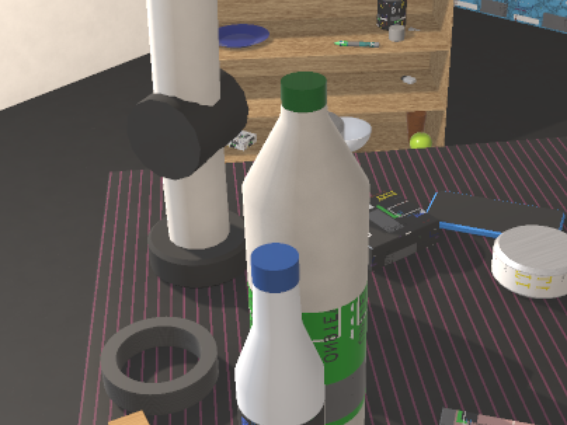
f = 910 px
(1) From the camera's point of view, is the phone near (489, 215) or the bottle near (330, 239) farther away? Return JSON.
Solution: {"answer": "phone"}
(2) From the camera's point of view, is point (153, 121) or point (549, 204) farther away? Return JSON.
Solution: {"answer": "point (549, 204)"}
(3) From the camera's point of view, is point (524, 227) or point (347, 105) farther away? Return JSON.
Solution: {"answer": "point (347, 105)"}
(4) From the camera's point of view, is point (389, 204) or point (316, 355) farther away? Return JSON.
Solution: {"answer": "point (389, 204)"}
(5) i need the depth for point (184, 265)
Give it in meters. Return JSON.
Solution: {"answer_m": 0.901}
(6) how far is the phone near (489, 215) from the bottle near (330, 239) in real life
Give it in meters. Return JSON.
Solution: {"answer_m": 0.445}
